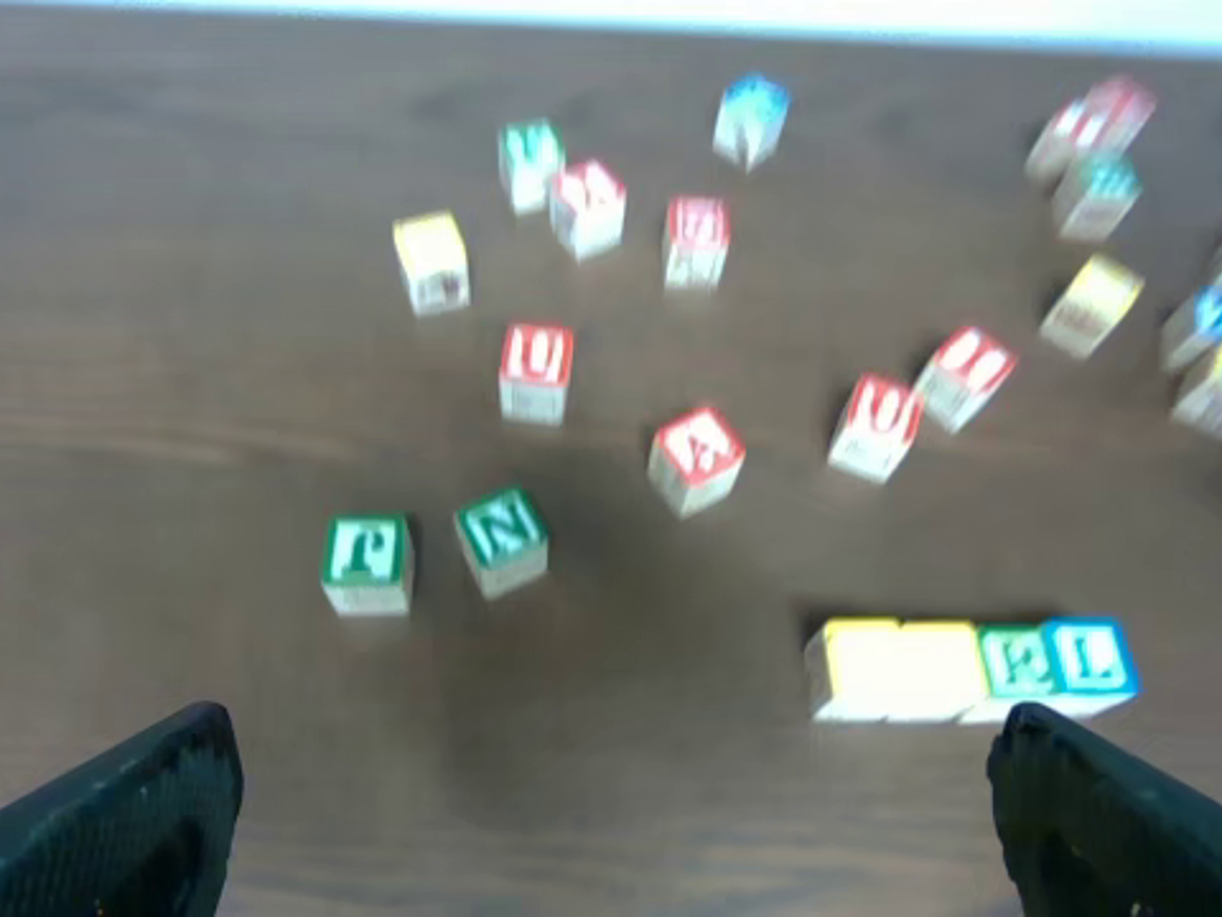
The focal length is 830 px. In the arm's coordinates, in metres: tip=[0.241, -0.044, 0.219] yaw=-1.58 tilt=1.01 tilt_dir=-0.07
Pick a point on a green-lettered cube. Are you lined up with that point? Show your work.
Green-lettered cube: at (362, 564)
Going straight down, the gripper lands at: (545, 891)
Offset right in the image ≈ -0.076 m
Offset up in the image ≈ 0.109 m
Image right, in the arm's axes = (cos(yaw), sin(yaw)) = (cos(-1.58), sin(-1.58)) = (-0.009, -1.000)
Image up, in the arm's axes = (-sin(yaw), cos(yaw)) = (1.000, -0.009)
Move = offset right * image right + offset up * image up = -0.076 * (-0.009, -1.000) + 0.109 * (1.000, -0.009) = (0.110, 0.075) m
New position = tip + move = (0.241, -0.044) + (0.110, 0.075) = (0.351, 0.031) m
Distance to move = sqrt(0.110^2 + 0.075^2) = 0.133 m
Lined up (within 0.02 m)? 0.133 >= 0.02, so no
